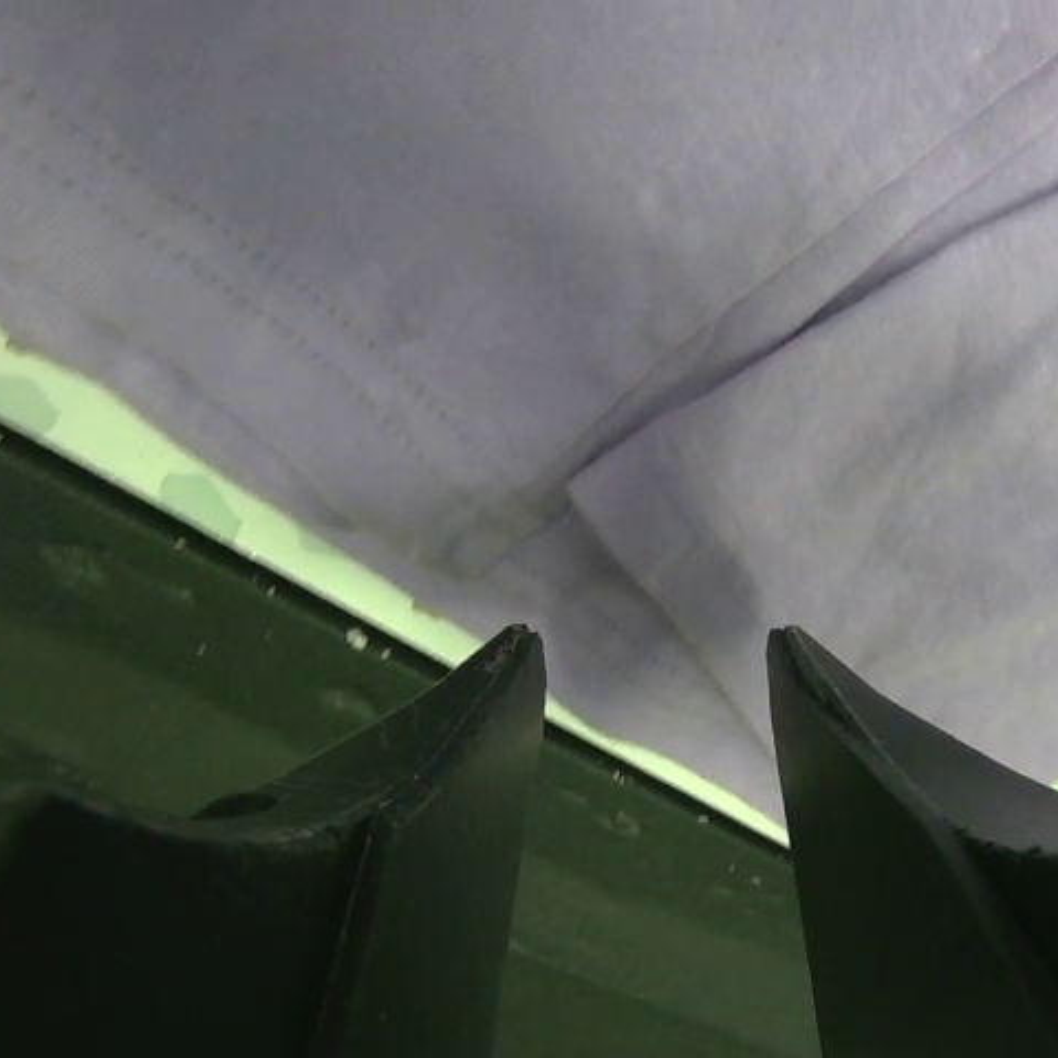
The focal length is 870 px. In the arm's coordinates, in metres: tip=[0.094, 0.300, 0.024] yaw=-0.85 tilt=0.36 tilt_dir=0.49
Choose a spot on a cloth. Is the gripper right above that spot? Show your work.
Cloth: at (666, 329)
Going straight down, the gripper lands at: (647, 603)
Error right in the image ≈ 0.003 m
Error up in the image ≈ 0.052 m
Image right, in the arm's axes = (cos(yaw), sin(yaw)) = (cos(-0.85), sin(-0.85)) = (0.660, -0.751)
Image up, in the arm's axes = (-sin(yaw), cos(yaw)) = (0.751, 0.660)
Move = error right * image right + error up * image up = 0.003 * (0.660, -0.751) + 0.052 * (0.751, 0.660) = (0.041, 0.032) m
New position = tip + move = (0.094, 0.300) + (0.041, 0.032) = (0.135, 0.332) m
Length of the move = sqrt(0.041^2 + 0.032^2) = 0.052 m
Lined up (within 0.02 m)? 0.052 >= 0.02, so no
